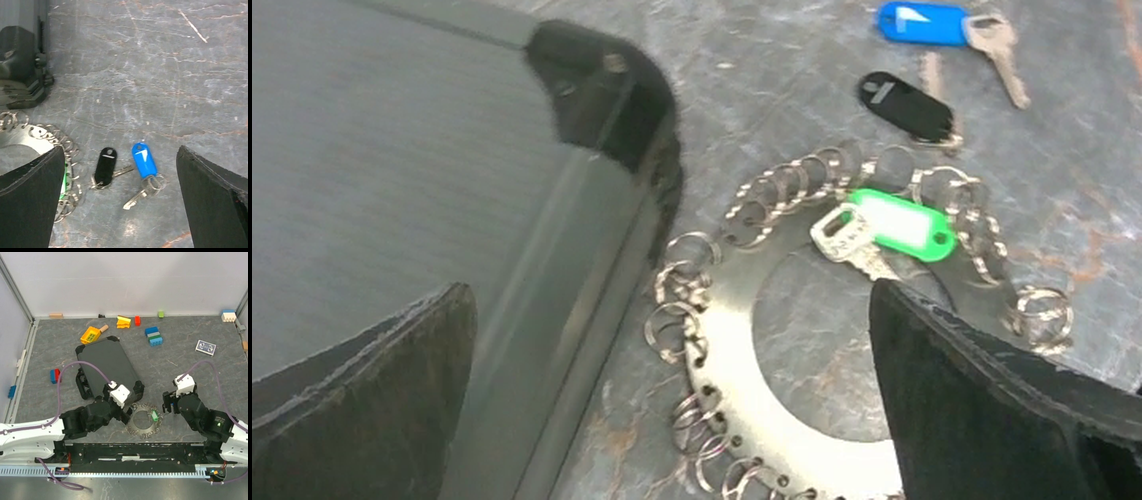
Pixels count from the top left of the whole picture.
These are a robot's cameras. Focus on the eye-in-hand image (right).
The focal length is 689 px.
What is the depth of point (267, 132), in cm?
21.8
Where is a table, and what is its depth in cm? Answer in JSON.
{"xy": [789, 29], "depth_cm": 34.2}
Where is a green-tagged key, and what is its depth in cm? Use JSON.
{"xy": [894, 222], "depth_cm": 29.6}
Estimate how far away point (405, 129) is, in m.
0.22
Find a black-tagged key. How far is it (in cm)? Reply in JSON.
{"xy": [904, 103], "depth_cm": 31.9}
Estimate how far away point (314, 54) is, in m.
0.23
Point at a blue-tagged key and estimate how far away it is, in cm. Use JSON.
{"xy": [923, 23], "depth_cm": 33.3}
